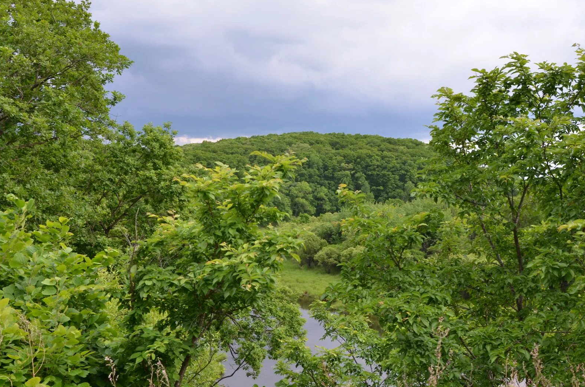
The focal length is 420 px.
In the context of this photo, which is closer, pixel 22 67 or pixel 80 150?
pixel 22 67

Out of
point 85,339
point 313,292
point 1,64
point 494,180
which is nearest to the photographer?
point 85,339

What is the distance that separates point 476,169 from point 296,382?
406 cm

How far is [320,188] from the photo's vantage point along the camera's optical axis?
68.5 metres

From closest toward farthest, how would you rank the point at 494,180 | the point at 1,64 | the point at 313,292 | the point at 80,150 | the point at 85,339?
1. the point at 85,339
2. the point at 494,180
3. the point at 1,64
4. the point at 80,150
5. the point at 313,292

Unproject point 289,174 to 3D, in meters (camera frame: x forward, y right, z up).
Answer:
(4.07, -0.03, 0.19)

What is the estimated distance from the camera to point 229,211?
4262 millimetres

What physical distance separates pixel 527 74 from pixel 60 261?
6465 mm

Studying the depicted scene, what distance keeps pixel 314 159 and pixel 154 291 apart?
71.7 meters

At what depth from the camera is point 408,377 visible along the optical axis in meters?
5.53

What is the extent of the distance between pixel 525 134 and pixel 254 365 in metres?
9.65

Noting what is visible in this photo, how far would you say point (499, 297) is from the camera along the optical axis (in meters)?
6.48

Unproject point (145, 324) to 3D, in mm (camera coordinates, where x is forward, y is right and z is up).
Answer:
(4307, -1512, -1344)

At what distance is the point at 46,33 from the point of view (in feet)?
36.1

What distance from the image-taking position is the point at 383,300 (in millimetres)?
5218

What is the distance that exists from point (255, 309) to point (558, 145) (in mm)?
3914

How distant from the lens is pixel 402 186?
73.0m

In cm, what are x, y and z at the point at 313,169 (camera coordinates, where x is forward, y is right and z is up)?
(7436, 376, 435)

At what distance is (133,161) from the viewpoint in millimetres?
13373

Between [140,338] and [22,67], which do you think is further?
[22,67]

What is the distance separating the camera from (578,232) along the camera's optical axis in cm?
383

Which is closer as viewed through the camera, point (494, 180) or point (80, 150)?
point (494, 180)

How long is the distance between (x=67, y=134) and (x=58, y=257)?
28.1ft
